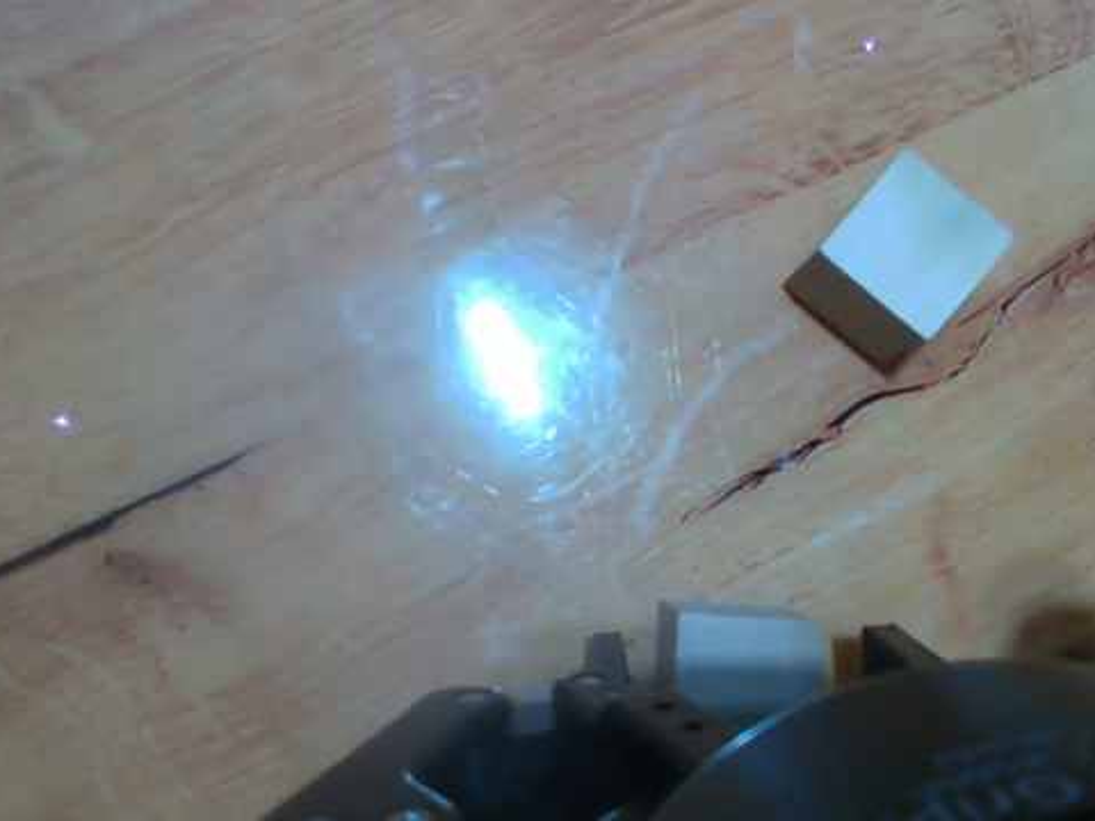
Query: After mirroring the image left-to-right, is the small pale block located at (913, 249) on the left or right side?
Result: left
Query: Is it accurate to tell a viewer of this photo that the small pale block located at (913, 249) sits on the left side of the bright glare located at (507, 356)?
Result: no
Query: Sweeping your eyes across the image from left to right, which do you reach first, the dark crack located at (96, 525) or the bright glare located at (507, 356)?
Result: the dark crack
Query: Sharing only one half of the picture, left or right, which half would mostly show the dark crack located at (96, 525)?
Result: left
